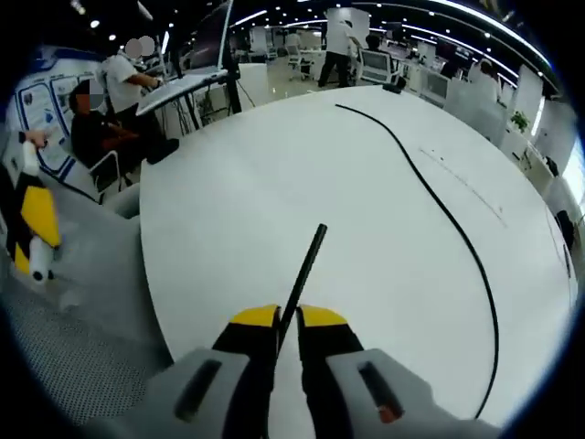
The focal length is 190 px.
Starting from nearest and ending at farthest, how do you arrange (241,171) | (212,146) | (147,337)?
1. (147,337)
2. (241,171)
3. (212,146)

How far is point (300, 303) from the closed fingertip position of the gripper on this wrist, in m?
0.063

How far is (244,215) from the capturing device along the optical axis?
26.0 cm

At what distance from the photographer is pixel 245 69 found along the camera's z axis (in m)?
1.390

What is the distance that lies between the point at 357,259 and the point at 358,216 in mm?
64

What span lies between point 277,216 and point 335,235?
80mm

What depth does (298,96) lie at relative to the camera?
1.882 feet

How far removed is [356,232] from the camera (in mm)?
232

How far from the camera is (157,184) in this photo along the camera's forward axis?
1.073 ft

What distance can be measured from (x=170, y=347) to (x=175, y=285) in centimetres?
8.0

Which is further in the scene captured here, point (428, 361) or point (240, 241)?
point (240, 241)

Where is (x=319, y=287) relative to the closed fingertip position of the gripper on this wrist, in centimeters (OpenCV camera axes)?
(2.4, 0.7, 6.8)

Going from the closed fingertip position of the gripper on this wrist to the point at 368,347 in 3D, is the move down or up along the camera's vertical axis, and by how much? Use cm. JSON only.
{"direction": "down", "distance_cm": 6.2}

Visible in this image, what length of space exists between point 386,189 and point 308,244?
156mm

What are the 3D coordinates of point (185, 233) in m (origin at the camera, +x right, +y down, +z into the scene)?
(-0.153, 0.017, 0.246)

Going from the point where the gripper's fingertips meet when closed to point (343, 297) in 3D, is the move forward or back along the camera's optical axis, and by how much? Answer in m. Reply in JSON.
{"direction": "forward", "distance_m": 0.059}

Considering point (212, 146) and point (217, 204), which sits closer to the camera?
point (217, 204)

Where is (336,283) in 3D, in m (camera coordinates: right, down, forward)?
(0.047, 0.065, 0.195)

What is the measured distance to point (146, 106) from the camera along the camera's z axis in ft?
1.044

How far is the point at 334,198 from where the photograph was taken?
10.55 inches

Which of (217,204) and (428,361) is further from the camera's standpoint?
(217,204)

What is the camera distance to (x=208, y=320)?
174mm

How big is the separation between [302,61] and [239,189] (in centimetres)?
489.9

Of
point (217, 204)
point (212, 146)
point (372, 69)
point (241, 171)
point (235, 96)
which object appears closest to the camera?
point (217, 204)

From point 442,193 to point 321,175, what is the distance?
22.6cm

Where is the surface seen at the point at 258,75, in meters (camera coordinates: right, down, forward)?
(-0.348, -1.478, 1.521)

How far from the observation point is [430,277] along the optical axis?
0.184 m
